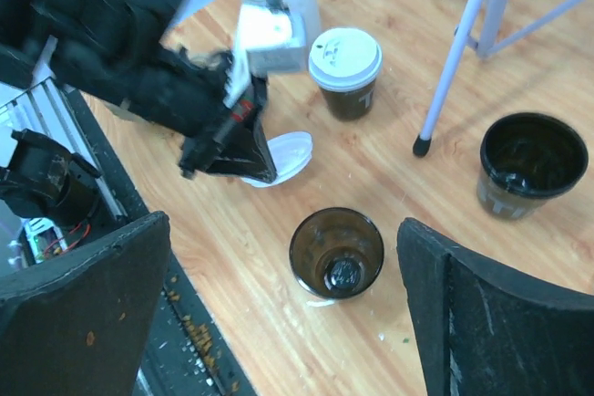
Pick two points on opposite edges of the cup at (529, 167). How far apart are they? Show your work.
Real size ~ 9.0 cm
Edges: (500, 118), (548, 199)
Size in the image = sqrt((548 - 500)**2 + (199 - 118)**2) = 94 px
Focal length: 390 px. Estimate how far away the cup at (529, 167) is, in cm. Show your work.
Depth = focal length * real size / size in the image = 390 * 9.0 / 94 = 37.3 cm
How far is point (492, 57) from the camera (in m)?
0.549
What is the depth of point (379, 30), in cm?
61.3
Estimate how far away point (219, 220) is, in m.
0.510
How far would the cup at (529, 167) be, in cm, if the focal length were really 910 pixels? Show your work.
Depth = focal length * real size / size in the image = 910 * 9.0 / 94 = 87.1 cm
